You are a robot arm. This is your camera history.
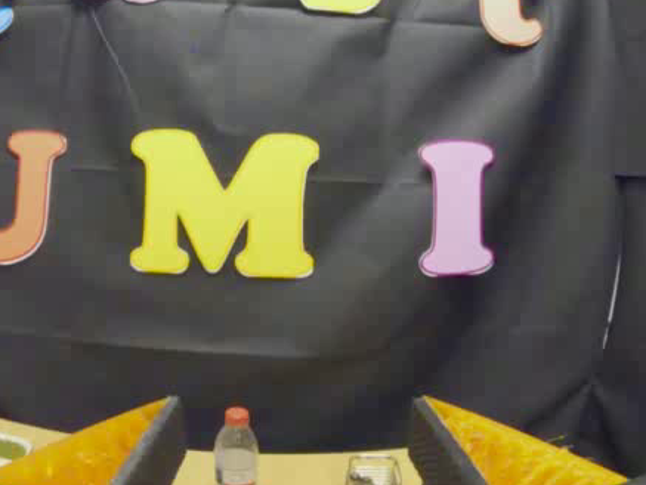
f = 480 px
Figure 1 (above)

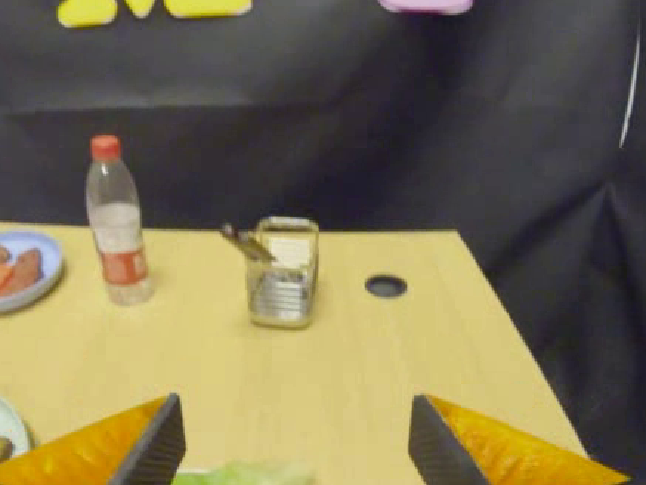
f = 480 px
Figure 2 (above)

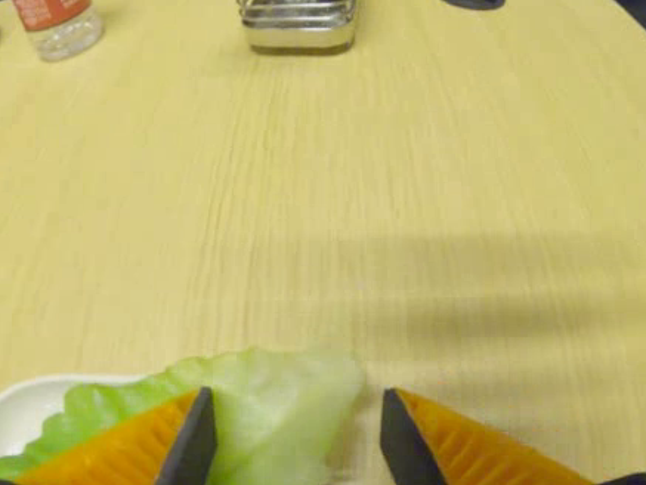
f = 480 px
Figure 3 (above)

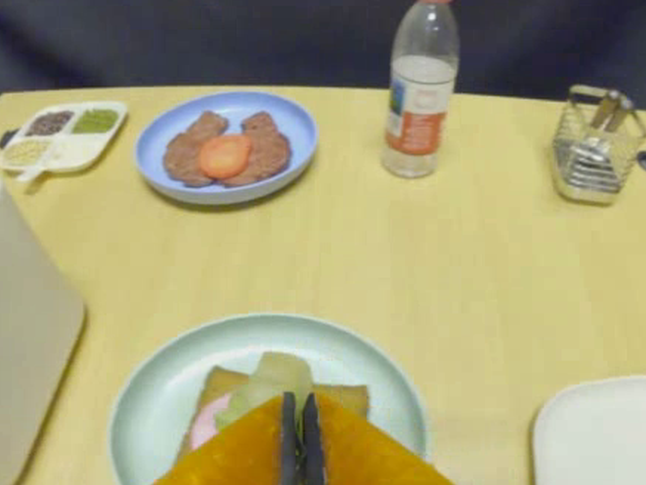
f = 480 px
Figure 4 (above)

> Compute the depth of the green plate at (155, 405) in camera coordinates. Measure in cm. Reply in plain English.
Roughly 30.3 centimetres from the viewpoint.
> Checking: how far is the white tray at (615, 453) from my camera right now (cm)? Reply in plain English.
26.5 centimetres, roughly.
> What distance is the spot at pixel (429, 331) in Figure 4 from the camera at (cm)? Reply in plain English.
36.8 centimetres from the camera.
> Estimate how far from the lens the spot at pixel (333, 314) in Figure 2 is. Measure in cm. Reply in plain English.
It's 57.4 centimetres away.
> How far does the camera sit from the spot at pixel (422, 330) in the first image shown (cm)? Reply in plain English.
97.9 centimetres.
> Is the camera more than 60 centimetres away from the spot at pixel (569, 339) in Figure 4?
no
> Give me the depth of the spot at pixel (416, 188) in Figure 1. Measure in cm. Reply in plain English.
Around 93.4 centimetres.
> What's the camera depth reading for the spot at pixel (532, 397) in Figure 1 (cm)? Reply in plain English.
It's about 101.7 centimetres away.
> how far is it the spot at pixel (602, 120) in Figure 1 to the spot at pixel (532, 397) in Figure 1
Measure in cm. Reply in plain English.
About 76.4 centimetres apart.
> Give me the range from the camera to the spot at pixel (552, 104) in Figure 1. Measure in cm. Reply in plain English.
It's about 92.9 centimetres away.
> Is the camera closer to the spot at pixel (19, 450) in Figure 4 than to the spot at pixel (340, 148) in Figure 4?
yes
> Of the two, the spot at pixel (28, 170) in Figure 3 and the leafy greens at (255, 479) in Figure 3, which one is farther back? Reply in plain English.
That's the spot at pixel (28, 170) in Figure 3.
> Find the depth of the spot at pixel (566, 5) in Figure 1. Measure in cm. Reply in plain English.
It's 90.2 centimetres away.
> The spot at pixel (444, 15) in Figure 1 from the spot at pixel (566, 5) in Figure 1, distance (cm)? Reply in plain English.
Estimated: 34.5 centimetres.
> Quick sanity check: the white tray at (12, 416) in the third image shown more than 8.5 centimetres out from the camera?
yes
